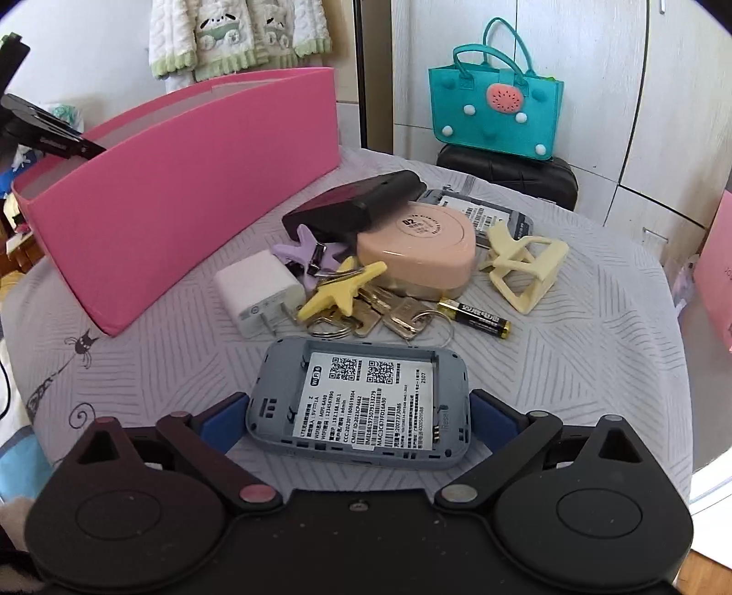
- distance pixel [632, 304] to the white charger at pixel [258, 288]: 26.2 cm.
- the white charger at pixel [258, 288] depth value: 17.4 cm.
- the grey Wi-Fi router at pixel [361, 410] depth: 12.4 cm.
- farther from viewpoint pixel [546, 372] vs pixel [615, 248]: Pixel [615, 248].
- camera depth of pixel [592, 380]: 15.4 cm.
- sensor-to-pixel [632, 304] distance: 19.6 cm.
